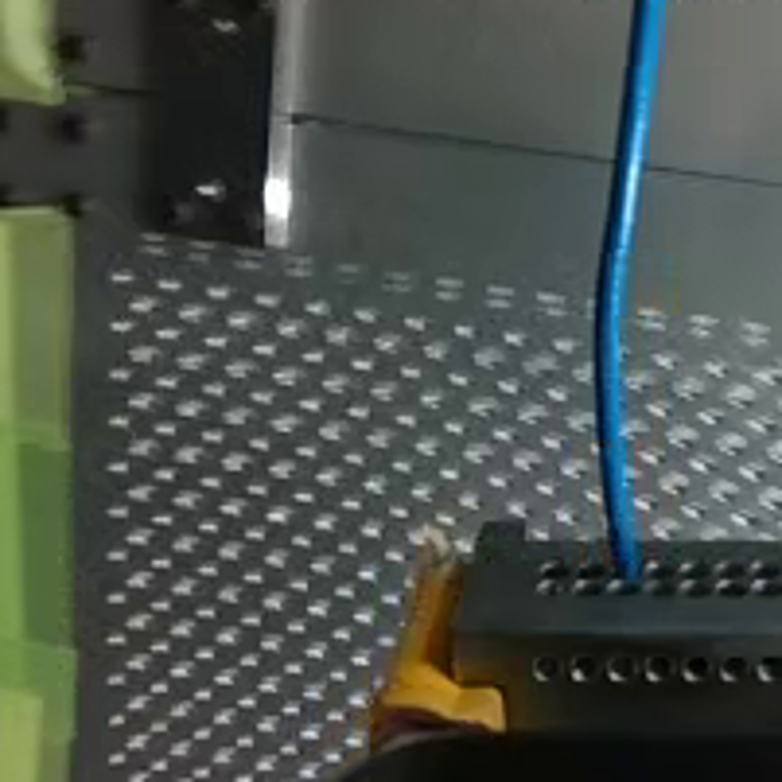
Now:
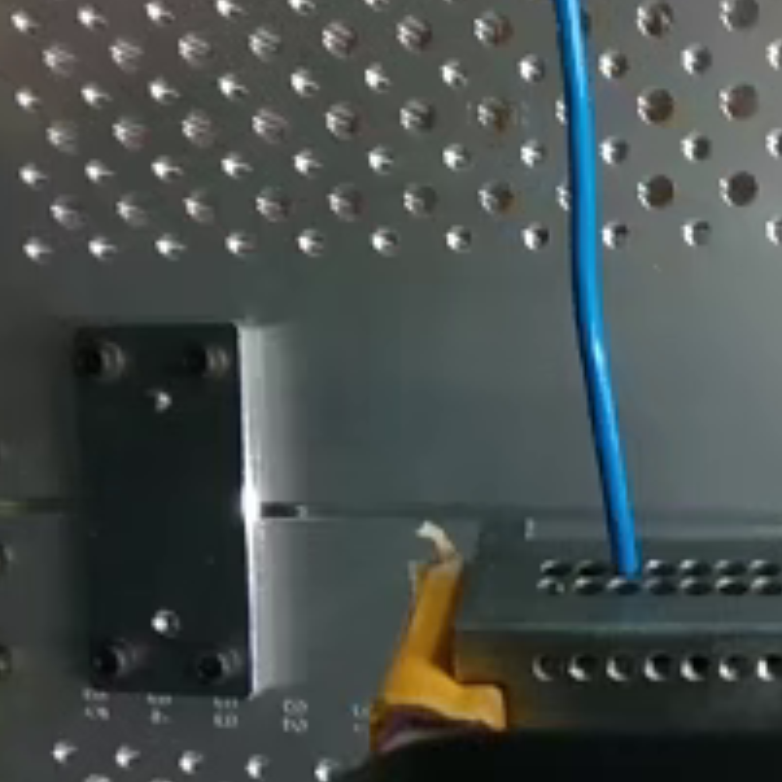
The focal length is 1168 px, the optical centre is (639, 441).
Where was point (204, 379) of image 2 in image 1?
[257, 15]
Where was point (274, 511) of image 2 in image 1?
[297, 120]
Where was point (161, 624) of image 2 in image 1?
[209, 190]
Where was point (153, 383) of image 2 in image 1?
[216, 13]
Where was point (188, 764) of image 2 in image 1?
[215, 293]
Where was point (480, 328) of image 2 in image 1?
[459, 9]
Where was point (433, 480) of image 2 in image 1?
[414, 114]
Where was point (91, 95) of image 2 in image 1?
out of view
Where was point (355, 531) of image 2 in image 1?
[355, 142]
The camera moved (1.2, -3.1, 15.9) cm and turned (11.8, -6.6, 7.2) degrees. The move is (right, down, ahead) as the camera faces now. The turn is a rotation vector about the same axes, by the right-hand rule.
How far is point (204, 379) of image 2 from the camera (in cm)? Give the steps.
Match in image 1: (257, 15)
Lens distortion: small
Corrected for the turn = (257, 15) rotated by (-11.8, 6.6, -7.2) degrees = (384, 319)
Parallax in x = 384 - 204 = 180 px
Pixels from centre = 384 - 639 = -255 px
Depth = (focal length * move right - pixels from centre * move ahead) / parallax = (1168 * 1.2 - (-255) * 15.9) / 180 = (1401.6 - (-4054.5)) / 180 = 5456.1 / 180 = 30.3 cm
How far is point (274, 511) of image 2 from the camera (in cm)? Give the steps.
Match in image 1: (297, 120)
Lens distortion: small
Corrected for the turn = (297, 120) rotated by (-11.8, 6.6, -7.2) degrees = (427, 407)
Parallax in x = 427 - 274 = 153 px
Pixels from centre = 427 - 639 = -212 px
Depth = (focal length * move right - pixels from centre * move ahead) / parallax = (1168 * 1.2 - (-212) * 15.9) / 153 = (1401.6 - (-3370.8)) / 153 = 4772.4 / 153 = 31.2 cm
